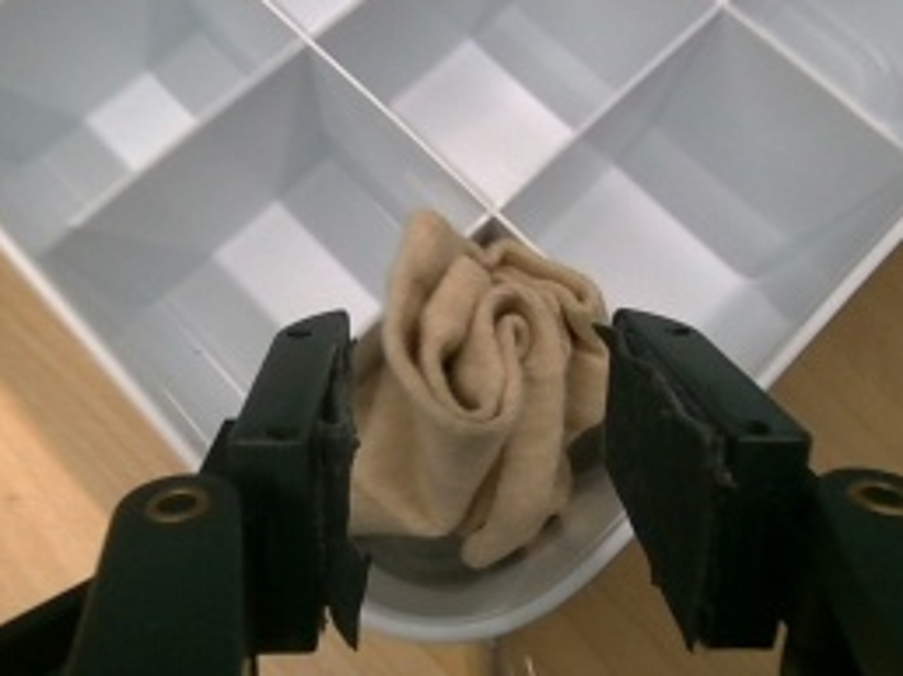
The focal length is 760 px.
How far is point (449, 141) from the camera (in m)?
0.234
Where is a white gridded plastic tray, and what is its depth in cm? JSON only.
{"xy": [526, 64], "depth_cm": 24.0}
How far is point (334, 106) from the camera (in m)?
0.196
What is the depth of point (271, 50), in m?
0.205
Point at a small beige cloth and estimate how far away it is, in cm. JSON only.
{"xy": [481, 362], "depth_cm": 13.8}
